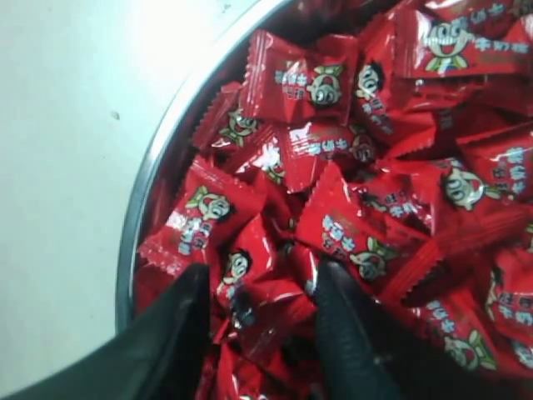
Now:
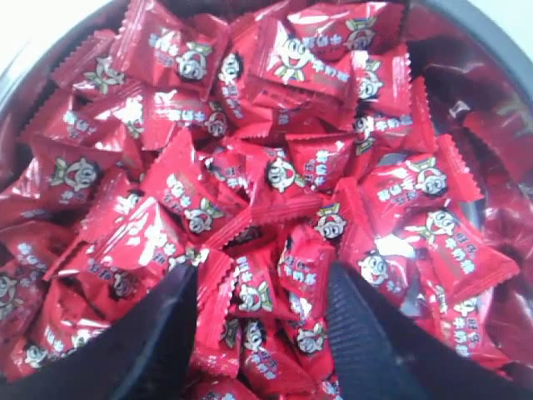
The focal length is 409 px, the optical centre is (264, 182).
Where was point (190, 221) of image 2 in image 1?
[359, 267]
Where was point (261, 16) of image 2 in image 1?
[394, 12]
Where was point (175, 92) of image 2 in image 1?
[310, 124]
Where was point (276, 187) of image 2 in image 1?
[460, 206]
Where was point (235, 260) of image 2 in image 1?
[425, 306]
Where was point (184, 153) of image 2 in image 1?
[336, 189]
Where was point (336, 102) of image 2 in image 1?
[517, 83]
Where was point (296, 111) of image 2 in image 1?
[461, 108]
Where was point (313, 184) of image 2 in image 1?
[511, 193]
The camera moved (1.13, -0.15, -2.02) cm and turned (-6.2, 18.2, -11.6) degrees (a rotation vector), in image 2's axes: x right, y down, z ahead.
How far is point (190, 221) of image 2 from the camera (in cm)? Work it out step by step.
In image 1: (359, 267)
Lens distortion: small
Corrected for the turn = (359, 267) rotated by (6.2, -18.2, 11.6) degrees = (214, 224)
Parallax in x = 214 − 190 = 24 px
Pixels from centre = 214 − 264 = -50 px
Depth = (focal length × move right − pixels from centre × move ahead) / parallax = (409 × 1.13 − (-50) × (-2.02)) / 24 = (462.17 − 101) / 24 = 361.17 / 24 = 15.0 cm
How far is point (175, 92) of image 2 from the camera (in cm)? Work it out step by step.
In image 1: (310, 124)
Lens distortion: small
Corrected for the turn = (310, 124) rotated by (6.2, -18.2, 11.6) degrees = (195, 74)
Parallax in x = 195 − 175 = 20 px
Pixels from centre = 195 − 264 = -69 px
Depth = (focal length × move right − pixels from centre × move ahead) / parallax = (409 × 1.13 − (-69) × (-2.02)) / 20 = (462.17 − 139.38) / 20 = 322.79 / 20 = 16.1 cm
